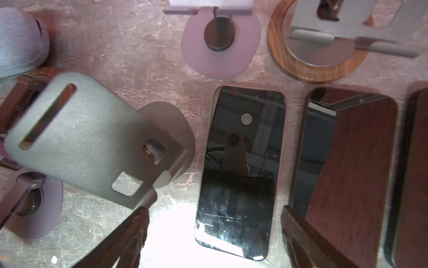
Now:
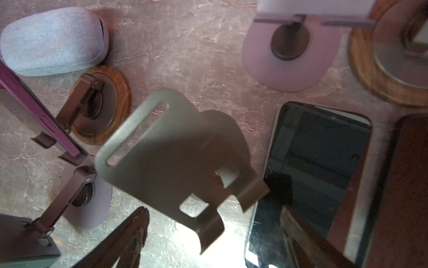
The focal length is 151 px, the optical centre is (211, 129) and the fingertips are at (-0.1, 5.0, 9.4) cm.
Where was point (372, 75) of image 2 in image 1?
[284, 59]
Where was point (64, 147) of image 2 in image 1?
[1, 153]
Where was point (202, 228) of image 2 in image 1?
[138, 203]
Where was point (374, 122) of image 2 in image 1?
[291, 98]
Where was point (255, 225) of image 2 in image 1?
[201, 201]
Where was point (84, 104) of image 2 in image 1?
[23, 107]
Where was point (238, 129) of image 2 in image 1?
[183, 117]
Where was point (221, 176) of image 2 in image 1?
[154, 156]
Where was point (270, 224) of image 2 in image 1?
[214, 198]
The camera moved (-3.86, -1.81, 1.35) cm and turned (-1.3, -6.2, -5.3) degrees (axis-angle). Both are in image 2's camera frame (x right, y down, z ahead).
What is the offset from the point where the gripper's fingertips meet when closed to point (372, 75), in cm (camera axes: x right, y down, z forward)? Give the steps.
Match in image 1: (284, 59)
Lens distortion: small
Corrected for the turn = (284, 59) rotated by (1.3, 6.2, 5.3) degrees = (313, 59)
Shift in x = 313 − 372 = -59 px
Pixels from centre = 313 − 211 = 102 px
Depth = (focal length × move right − pixels from centre × move ahead) / shift = (151 × (-3.86) − 102 × 1.35) / (-59) = (-582.86 − 137.7) / (-59) = -720.56 / (-59) = 12.2 cm
Right of the camera ≈ 13.1 cm
Down from the camera ≈ -4.1 cm
Offset = (right, down, depth) − fingertips = (13.1, -4.1, 12.2) − (-0.1, 5.0, 9.4) = (13.2, -9.1, 2.8) cm
Is that point where the fingertips would close? no
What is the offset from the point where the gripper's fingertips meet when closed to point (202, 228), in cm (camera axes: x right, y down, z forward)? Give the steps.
Match in image 1: (138, 203)
Lens distortion: small
Corrected for the turn = (138, 203) rotated by (1.3, 6.2, 5.3) degrees = (152, 190)
Shift in x = 152 − 202 = -50 px
Pixels from centre = 152 − 211 = -59 px
Depth = (focal length × move right − pixels from centre × move ahead) / shift = (151 × (-3.86) − (-59) × 1.35) / (-50) = (-582.86 − (-79.65)) / (-50) = -503.21 / (-50) = 10.1 cm
Right of the camera ≈ -0.6 cm
Down from the camera ≈ 6.2 cm
Offset = (right, down, depth) − fingertips = (-0.6, 6.2, 10.1) − (-0.1, 5.0, 9.4) = (-0.5, 1.2, 0.7) cm
Is that point where the fingertips would close? maybe
